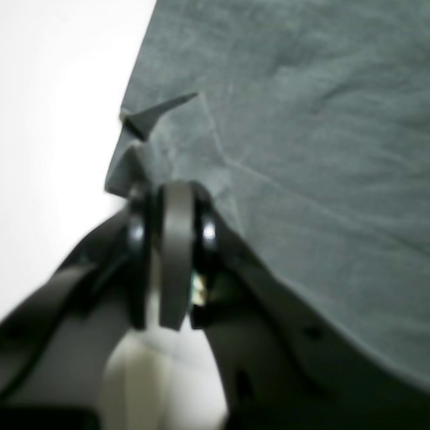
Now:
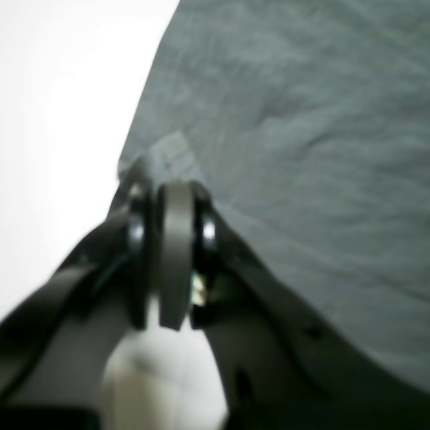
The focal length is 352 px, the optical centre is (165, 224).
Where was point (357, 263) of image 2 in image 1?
[377, 225]
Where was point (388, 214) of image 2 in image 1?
[411, 172]
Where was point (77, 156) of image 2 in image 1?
[72, 105]
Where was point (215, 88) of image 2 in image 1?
[224, 32]
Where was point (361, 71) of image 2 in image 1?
[383, 17]
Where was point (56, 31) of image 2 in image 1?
out of view
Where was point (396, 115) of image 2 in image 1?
[420, 66]
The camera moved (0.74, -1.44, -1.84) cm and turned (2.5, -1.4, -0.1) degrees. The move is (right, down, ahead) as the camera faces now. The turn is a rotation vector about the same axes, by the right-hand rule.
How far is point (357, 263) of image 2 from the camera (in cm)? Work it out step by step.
Match in image 1: (377, 225)
Lens distortion: small
Without the rotation = (377, 225) rotated by (-2.5, 1.4, 0.1) degrees = (389, 241)
Shift in x = 389 - 357 = 32 px
Pixels from centre = 389 - 165 = 224 px
Depth = (focal length · move right - pixels from centre · move ahead) / shift = (352 · 0.74 - 224 · (-1.84)) / 32 = (260.48 - (-412.16)) / 32 = 672.64 / 32 = 21.0 cm
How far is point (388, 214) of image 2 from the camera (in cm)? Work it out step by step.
Match in image 1: (411, 172)
Lens distortion: small
Without the rotation = (411, 172) rotated by (-2.5, 1.4, 0.1) degrees = (423, 187)
Shift in x = 423 - 388 = 35 px
Pixels from centre = 423 - 165 = 258 px
Depth = (focal length · move right - pixels from centre · move ahead) / shift = (352 · 0.74 - 258 · (-1.84)) / 35 = (260.48 - (-474.72)) / 35 = 735.2 / 35 = 21.0 cm
